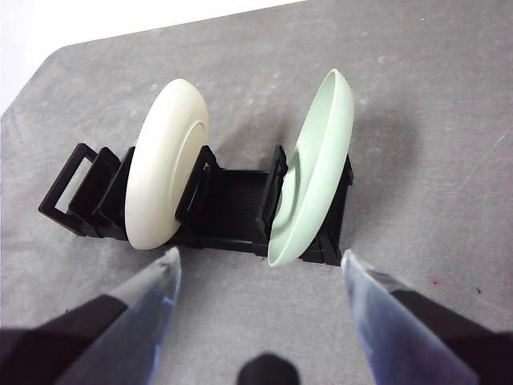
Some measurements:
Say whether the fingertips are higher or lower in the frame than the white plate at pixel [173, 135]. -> lower
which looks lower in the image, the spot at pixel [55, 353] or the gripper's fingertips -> the spot at pixel [55, 353]
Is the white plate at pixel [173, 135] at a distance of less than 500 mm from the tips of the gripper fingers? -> yes
